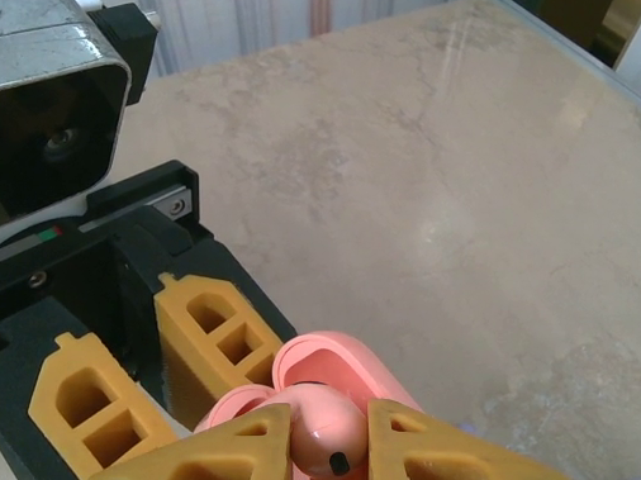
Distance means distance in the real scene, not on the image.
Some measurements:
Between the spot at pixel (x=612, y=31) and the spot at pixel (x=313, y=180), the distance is 50 cm.
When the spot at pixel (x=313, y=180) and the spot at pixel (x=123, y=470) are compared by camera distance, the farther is the spot at pixel (x=313, y=180).
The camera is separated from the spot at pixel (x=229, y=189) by 49 cm.
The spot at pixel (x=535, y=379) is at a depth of 37 cm.
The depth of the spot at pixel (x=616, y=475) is 33 cm.
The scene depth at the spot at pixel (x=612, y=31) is 67 cm.
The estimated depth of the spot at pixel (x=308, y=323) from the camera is 40 cm.
